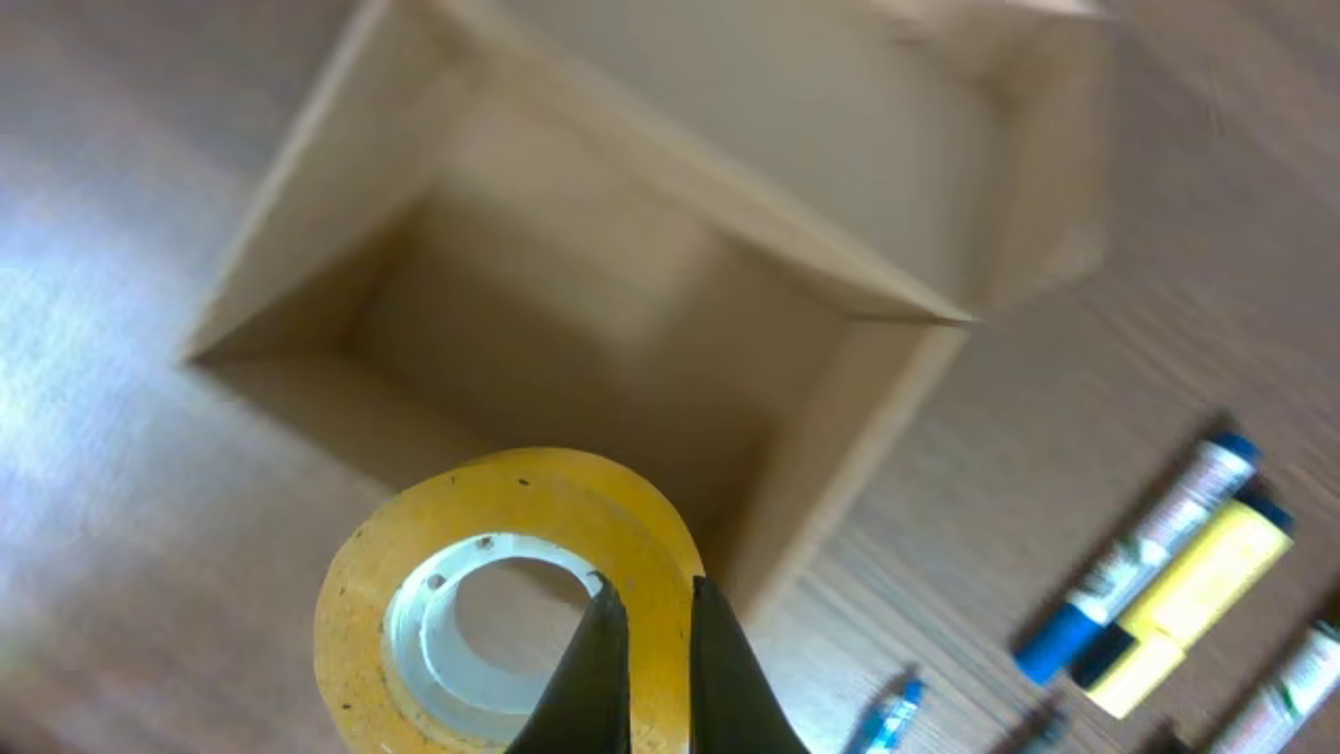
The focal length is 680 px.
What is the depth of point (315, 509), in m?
0.312
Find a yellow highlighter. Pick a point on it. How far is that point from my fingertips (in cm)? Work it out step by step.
Where the fingertips would meet: pixel (662, 624), depth ≈ 9.5 cm
Yellow highlighter: pixel (1244, 541), depth ≈ 29.4 cm
Forward = object depth - fingertip depth = 29.4 - 9.5 = 19.9 cm
Right of the fingertips ≈ 25.4 cm
Down from the fingertips ≈ 3.8 cm
Straight-line distance = √(forward² + right² + down²) = √(19.9² + 25.4² + 3.8²) = 32.5 cm
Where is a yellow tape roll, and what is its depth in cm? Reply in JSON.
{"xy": [555, 505], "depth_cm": 9.1}
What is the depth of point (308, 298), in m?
0.253
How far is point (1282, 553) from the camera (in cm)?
31.0
